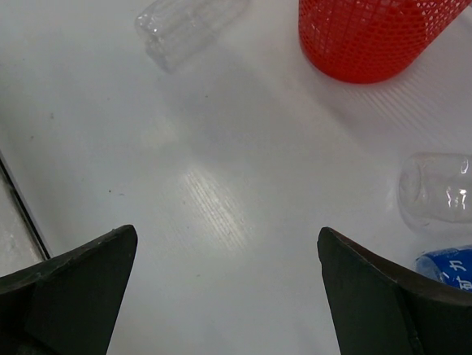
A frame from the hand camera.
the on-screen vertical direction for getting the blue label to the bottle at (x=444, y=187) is up
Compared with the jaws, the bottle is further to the right in the image.
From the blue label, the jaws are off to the left as seen in the photo.
